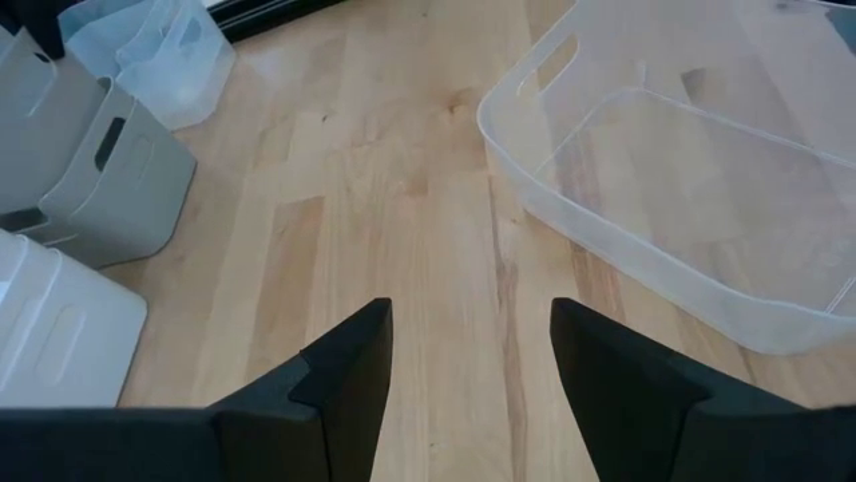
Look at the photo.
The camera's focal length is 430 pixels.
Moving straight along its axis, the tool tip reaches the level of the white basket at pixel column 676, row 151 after 18.4 cm.
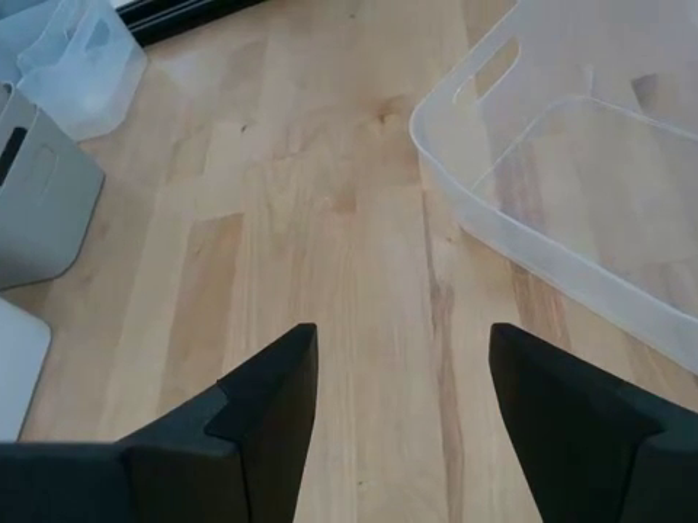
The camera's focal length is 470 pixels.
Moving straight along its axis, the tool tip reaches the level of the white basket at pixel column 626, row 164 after 18.4 cm.
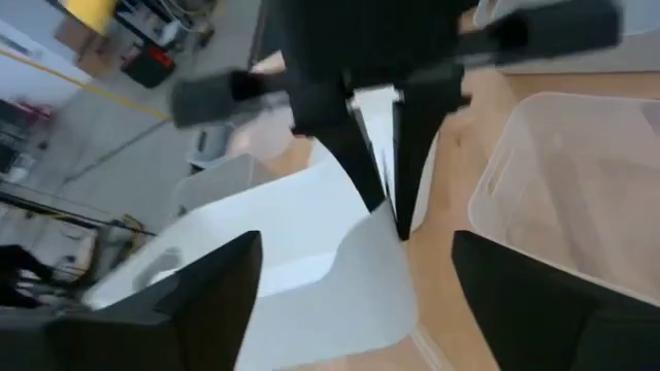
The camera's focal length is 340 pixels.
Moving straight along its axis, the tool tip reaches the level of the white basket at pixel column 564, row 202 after 19.5 cm.
